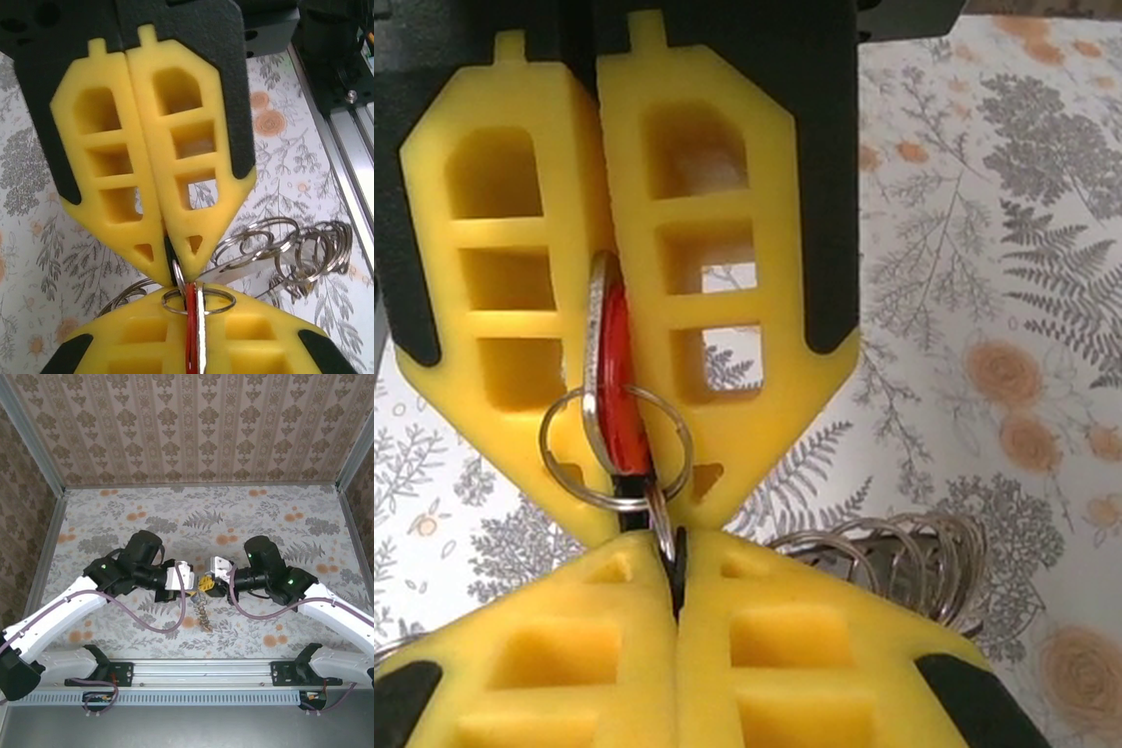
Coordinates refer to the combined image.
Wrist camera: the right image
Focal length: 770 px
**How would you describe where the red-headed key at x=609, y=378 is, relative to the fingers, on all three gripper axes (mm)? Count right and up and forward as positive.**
-7, +27, +2

